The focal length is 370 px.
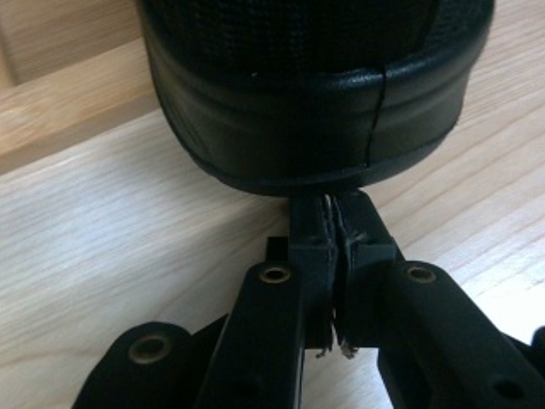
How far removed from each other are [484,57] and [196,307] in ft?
0.43

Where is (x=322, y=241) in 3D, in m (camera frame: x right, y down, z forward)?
(0.011, 0.008, 0.077)

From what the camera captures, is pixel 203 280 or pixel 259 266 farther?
pixel 203 280

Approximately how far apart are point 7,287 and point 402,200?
0.408 feet

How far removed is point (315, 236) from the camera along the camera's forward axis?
0.257 ft

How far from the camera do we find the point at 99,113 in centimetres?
11.7

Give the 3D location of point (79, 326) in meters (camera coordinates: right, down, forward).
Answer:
(-0.057, 0.036, 0.111)

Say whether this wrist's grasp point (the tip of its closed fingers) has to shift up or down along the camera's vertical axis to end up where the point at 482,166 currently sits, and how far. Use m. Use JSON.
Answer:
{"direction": "up", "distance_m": 0.020}

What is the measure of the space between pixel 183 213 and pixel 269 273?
0.176ft

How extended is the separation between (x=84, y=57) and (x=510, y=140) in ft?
0.48

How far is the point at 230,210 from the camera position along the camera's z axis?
0.12 m

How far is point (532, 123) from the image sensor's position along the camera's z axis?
12.4cm

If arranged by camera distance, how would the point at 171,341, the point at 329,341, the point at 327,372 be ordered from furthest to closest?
the point at 327,372 → the point at 329,341 → the point at 171,341

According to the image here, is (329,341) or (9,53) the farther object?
(9,53)

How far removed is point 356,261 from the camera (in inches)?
2.96

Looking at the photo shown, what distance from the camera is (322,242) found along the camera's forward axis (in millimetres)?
76

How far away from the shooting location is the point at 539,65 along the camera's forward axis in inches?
5.07

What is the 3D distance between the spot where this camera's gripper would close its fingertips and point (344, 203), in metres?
0.03

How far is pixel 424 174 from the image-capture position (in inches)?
4.72

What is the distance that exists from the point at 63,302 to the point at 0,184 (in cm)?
4.4

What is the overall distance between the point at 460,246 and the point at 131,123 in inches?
4.51

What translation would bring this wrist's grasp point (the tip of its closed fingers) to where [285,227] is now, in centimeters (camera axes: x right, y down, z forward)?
(-1.1, 0.0, 0.4)

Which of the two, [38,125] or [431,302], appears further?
[38,125]

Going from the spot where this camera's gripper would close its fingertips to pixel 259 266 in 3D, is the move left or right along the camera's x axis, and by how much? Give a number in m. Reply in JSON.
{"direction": "left", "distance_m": 0.018}

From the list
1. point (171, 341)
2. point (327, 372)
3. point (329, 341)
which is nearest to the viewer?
point (171, 341)

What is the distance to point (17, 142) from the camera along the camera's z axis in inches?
4.55

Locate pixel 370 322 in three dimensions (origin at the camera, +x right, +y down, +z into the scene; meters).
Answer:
(0.021, 0.026, 0.079)
